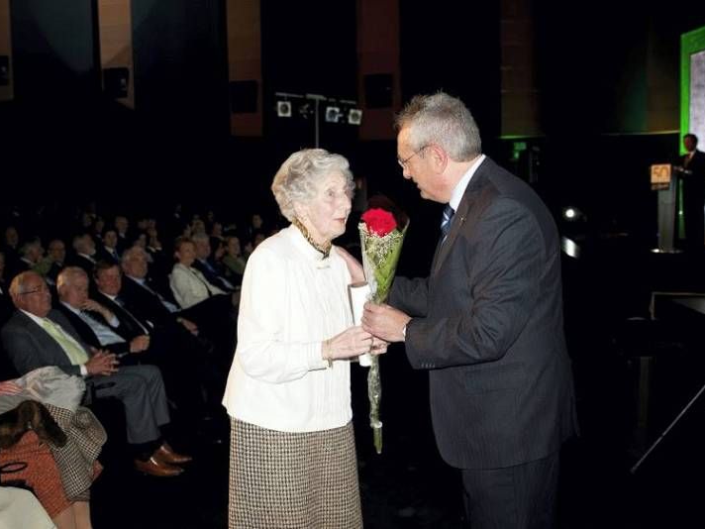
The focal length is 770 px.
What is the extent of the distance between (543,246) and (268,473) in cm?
102

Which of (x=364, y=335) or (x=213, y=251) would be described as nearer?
(x=364, y=335)

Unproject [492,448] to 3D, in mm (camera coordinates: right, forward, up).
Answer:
(381, 2079, -499)

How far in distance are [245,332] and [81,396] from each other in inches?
62.2

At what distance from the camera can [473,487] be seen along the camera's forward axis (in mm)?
2149

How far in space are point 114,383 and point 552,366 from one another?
3.10 metres

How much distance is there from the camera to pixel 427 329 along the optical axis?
6.74 ft

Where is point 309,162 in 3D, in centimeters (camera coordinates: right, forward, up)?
(-12, 218, 29)

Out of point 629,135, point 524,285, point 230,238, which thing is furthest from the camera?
point 629,135

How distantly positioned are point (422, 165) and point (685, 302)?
3.74 metres

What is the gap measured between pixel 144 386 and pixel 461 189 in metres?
3.01

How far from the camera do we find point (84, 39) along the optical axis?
13.9 metres

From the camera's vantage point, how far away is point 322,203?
7.23ft

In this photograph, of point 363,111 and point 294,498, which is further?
point 363,111

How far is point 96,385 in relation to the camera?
4420 mm

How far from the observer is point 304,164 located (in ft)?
7.17

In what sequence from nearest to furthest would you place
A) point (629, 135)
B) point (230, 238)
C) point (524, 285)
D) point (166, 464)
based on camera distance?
point (524, 285), point (166, 464), point (230, 238), point (629, 135)

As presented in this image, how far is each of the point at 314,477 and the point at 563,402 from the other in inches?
30.3

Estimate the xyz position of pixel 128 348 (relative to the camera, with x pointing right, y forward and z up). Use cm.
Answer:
(-145, 495, -54)

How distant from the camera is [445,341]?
6.53 ft

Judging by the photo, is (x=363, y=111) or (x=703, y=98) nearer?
(x=703, y=98)

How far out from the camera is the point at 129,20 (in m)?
13.5

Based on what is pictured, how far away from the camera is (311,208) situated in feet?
7.28
